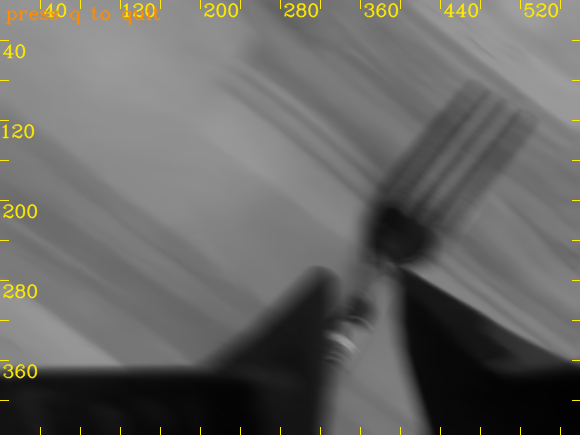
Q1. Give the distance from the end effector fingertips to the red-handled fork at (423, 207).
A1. My estimate: 40 mm.

